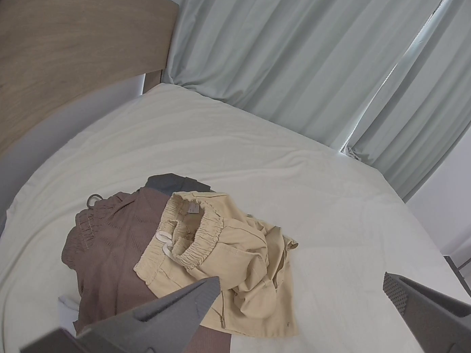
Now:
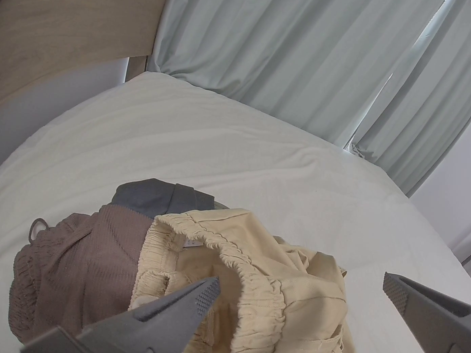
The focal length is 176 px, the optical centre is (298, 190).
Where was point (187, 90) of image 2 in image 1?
[196, 100]
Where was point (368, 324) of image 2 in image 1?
[316, 288]
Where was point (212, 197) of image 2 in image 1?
[209, 187]
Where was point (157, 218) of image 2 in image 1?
[173, 193]
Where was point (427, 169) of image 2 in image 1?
[426, 172]
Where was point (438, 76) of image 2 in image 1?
[434, 81]
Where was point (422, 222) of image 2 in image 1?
[409, 222]
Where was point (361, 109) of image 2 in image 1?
[355, 114]
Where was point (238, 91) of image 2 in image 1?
[241, 100]
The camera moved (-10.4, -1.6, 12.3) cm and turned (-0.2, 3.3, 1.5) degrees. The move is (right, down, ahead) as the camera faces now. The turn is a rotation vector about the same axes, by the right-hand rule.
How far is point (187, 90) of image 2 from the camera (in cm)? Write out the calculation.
Same point in image 1: (196, 100)
Lens distortion: too large to triangulate
Estimated depth ~ 67.3 cm
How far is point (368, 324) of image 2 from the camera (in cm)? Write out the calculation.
Same point in image 1: (316, 288)
Lens distortion: too large to triangulate
Estimated depth ~ 26.6 cm
